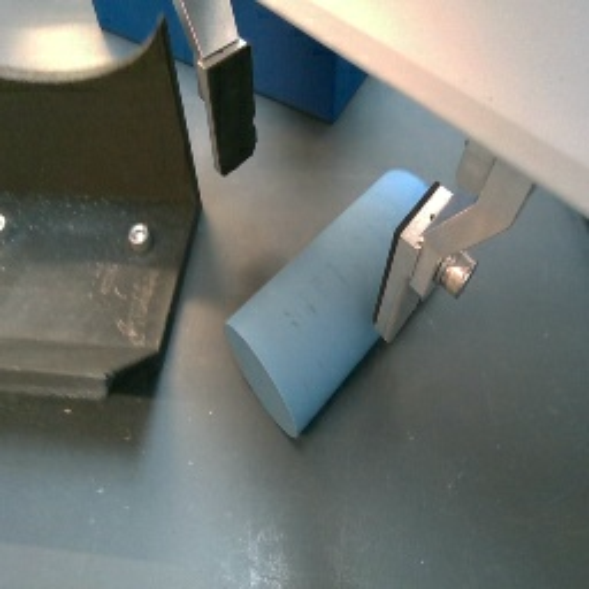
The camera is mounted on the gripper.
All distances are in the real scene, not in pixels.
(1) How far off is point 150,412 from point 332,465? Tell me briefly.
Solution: approx 74 mm
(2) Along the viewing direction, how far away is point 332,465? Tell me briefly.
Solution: Estimated at 133 mm.
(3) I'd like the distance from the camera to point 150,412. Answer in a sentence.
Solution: It's about 144 mm away.
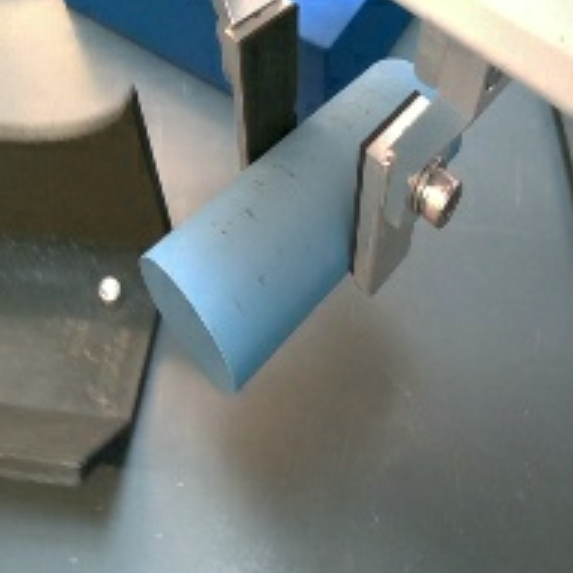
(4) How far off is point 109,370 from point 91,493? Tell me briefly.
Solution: approx 39 mm
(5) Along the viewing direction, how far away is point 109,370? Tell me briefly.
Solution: Estimated at 208 mm.
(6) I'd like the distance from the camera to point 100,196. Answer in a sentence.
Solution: It's about 218 mm away.
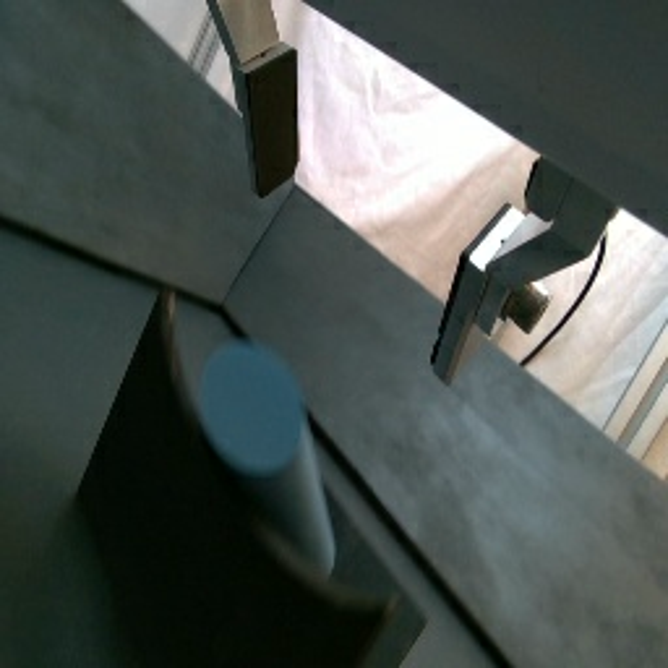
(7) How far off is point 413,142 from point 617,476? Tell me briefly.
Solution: approx 434 mm
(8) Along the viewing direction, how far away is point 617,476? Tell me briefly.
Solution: Estimated at 351 mm.
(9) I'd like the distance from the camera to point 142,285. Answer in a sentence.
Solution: It's about 386 mm away.
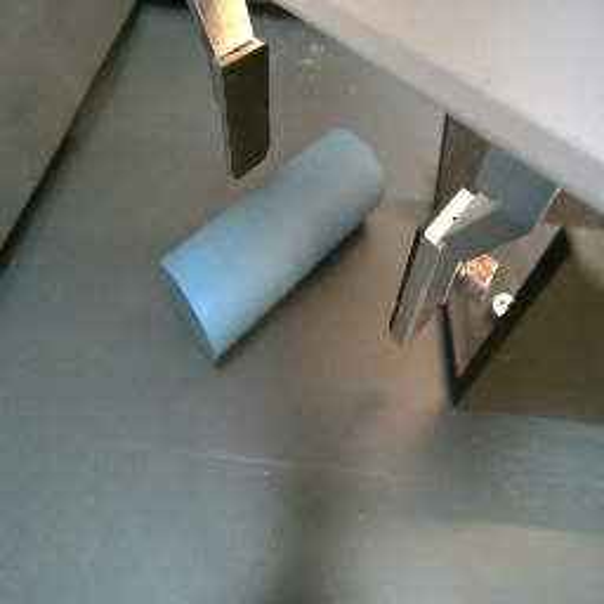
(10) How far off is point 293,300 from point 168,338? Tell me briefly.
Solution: approx 57 mm
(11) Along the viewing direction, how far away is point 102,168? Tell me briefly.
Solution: Estimated at 205 mm.
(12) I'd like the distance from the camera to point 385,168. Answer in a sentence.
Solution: It's about 212 mm away.
